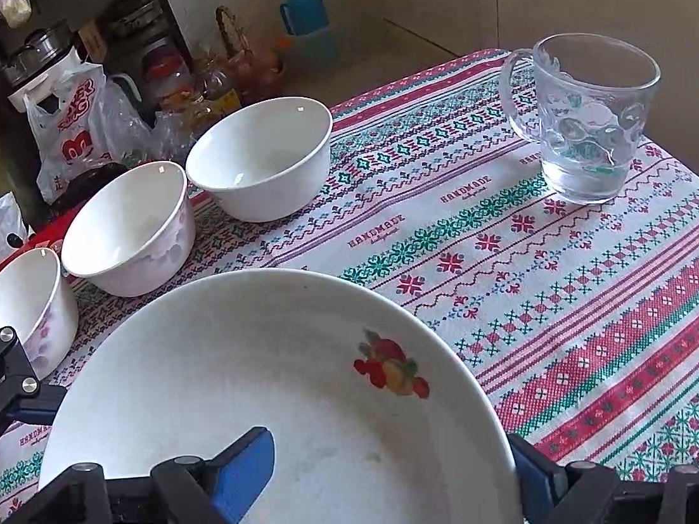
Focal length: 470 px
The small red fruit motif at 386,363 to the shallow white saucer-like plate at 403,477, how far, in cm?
The direct distance between the small red fruit motif at 386,363 and the shallow white saucer-like plate at 403,477 works out to 3.5 centimeters.
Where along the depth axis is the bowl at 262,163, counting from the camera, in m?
The camera sees the bowl at 262,163 at a depth of 0.351 meters.
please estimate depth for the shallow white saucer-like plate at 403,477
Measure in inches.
The z-distance from the camera to the shallow white saucer-like plate at 403,477 is 5.5 inches.
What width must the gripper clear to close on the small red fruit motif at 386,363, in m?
The real-world width of the small red fruit motif at 386,363 is close to 0.013 meters.
